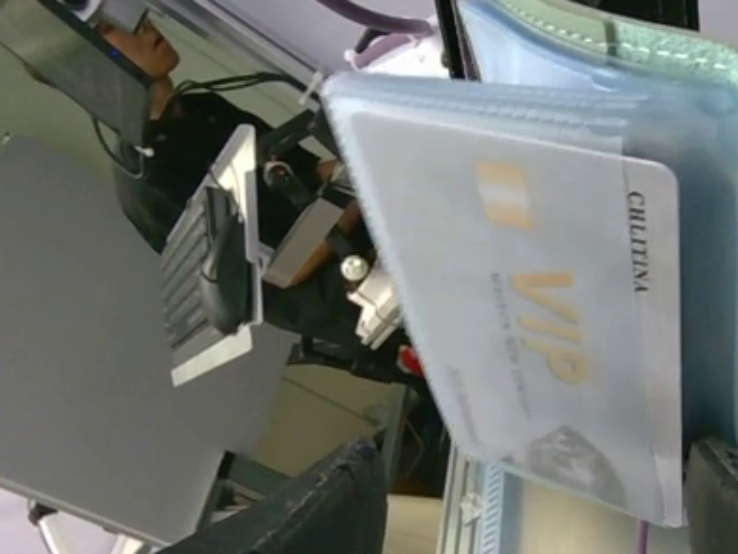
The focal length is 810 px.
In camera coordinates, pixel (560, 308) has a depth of 5 inches.
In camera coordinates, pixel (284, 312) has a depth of 65 inches.
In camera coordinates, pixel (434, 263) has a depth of 5 inches.
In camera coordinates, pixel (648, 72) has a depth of 4 inches.
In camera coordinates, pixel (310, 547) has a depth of 4 inches.
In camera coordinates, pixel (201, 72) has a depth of 33 inches.
